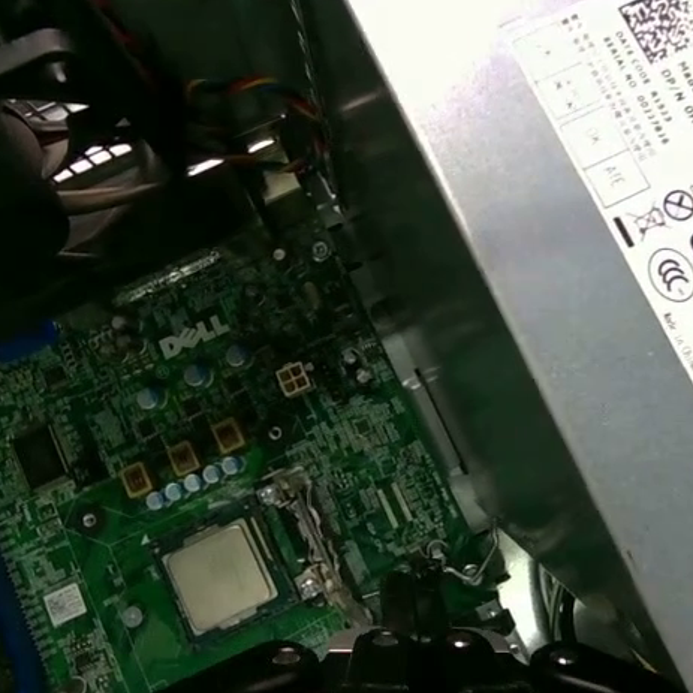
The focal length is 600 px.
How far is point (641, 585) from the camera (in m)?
0.08
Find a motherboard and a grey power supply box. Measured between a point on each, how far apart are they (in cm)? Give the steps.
Motherboard: at (199, 466), depth ≈ 21.2 cm
Grey power supply box: at (599, 177), depth ≈ 8.3 cm
Offset in the image plane ≈ 11.5 cm
Depth offset = 21.2 − 8.3 = 12.9 cm
Straight-line distance = √(offset in the image plane² + depth offset²) = √(11.5² + 12.9²) = 17.3 cm
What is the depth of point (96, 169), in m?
0.17
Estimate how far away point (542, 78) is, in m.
0.09
